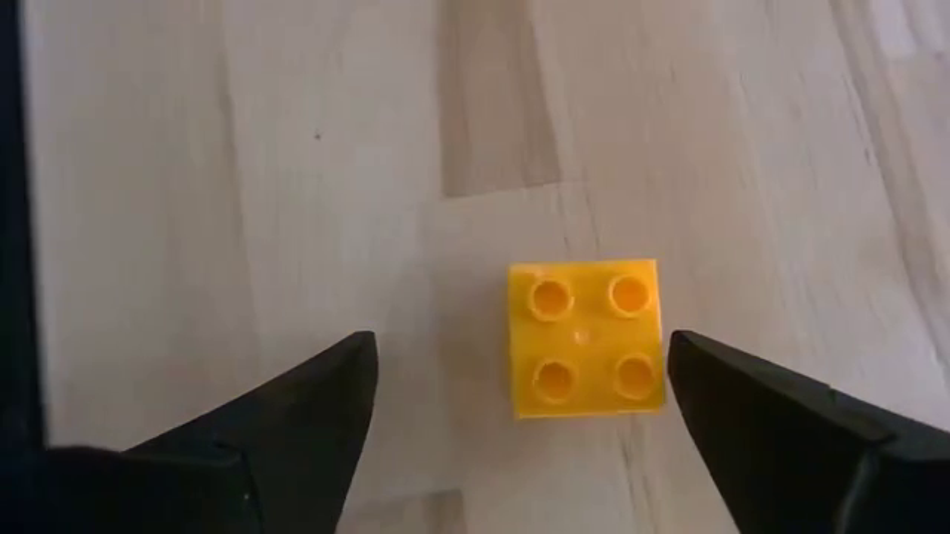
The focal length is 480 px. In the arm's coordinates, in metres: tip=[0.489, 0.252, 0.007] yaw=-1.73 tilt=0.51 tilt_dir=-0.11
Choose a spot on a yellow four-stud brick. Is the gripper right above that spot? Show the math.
Yellow four-stud brick: pixel (584, 340)
Spot straight below the gripper: (530, 349)
Gap right in the image ≈ 0.010 m
Gap up in the image ≈ 0.003 m
Image right, in the arm's axes = (cos(yaw), sin(yaw)) = (cos(-1.73), sin(-1.73)) = (-0.159, -0.987)
Image up, in the arm's axes = (-sin(yaw), cos(yaw)) = (0.987, -0.159)
Move = gap right × image right + gap up × image up = 0.010 × (-0.159, -0.987) + 0.003 × (0.987, -0.159) = (0.001, -0.010) m
Goal = tip + move = (0.489, 0.252) + (0.001, -0.010) = (0.490, 0.242) m
Length of the move = √(0.001² + (-0.010)²) = 0.010 m
Lined up (within 0.02 m)? 0.010 < 0.02, so yes
